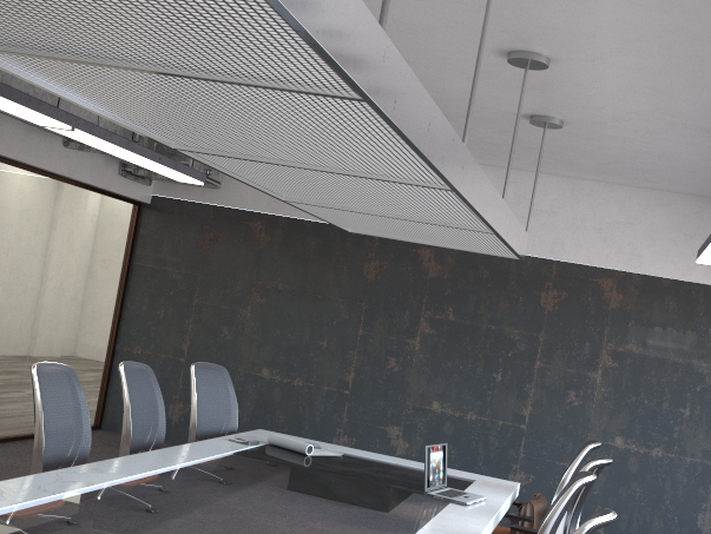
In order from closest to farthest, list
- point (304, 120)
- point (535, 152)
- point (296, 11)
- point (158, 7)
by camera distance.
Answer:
point (296, 11) < point (158, 7) < point (304, 120) < point (535, 152)

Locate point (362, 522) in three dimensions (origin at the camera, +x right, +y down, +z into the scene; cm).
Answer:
(3, 119, 480)

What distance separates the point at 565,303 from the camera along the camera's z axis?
1004 centimetres

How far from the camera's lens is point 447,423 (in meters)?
10.2

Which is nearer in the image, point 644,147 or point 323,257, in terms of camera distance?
point 644,147

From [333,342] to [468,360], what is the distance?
139 centimetres

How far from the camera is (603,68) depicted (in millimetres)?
6101

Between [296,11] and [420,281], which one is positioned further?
[420,281]

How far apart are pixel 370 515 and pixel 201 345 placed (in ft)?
20.2

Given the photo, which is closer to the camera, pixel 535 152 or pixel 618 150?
pixel 618 150

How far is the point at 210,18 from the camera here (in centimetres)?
246

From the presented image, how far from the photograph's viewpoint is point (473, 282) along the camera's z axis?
33.7 feet

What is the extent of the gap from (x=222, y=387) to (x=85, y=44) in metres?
4.61

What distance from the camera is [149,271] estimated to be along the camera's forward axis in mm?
11126

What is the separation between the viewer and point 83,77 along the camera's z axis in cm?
355

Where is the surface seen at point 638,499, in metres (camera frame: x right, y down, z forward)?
(2.68, 2.20, 9.71)

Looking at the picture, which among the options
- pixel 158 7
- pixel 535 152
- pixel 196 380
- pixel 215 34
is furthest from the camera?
pixel 535 152

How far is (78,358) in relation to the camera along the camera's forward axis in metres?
10.5

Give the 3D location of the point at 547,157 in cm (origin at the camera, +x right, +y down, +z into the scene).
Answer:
(171, -97, 927)

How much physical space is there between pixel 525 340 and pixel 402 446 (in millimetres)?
1608

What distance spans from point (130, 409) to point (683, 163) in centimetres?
487

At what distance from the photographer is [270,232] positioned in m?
10.8

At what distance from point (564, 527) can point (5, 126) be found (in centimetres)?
549
